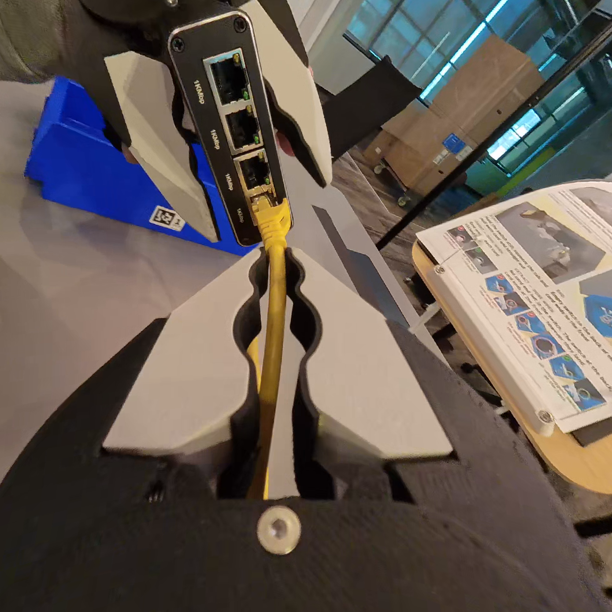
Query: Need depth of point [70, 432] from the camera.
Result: ~2.5 inches
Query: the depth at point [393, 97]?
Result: ~49.1 inches
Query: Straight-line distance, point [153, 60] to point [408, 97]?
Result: ~50.0 inches
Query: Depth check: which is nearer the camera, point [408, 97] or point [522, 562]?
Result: point [522, 562]
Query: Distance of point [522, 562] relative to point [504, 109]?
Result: ~173.8 inches
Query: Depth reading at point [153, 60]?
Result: ~5.8 inches
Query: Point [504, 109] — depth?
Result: ~138.9 inches
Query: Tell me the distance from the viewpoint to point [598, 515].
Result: ~94.1 inches
